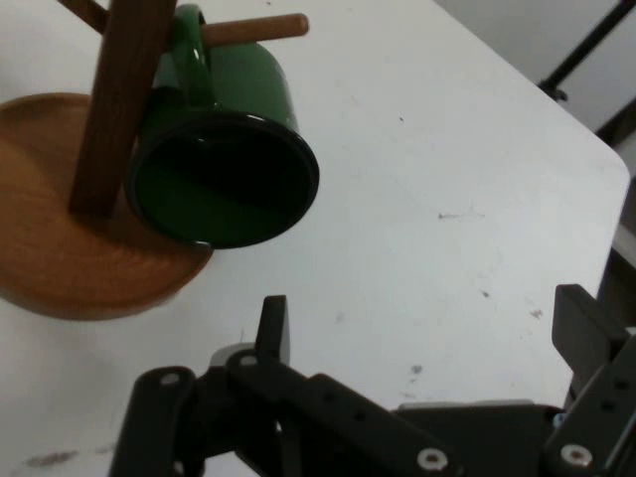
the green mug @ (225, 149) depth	34.6 centimeters
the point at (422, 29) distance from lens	64.4 centimeters
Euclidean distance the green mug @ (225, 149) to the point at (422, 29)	38.1 centimeters
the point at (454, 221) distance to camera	50.3 centimeters
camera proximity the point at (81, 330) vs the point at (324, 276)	the point at (81, 330)
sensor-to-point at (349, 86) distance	53.6 centimeters
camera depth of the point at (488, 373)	43.2 centimeters
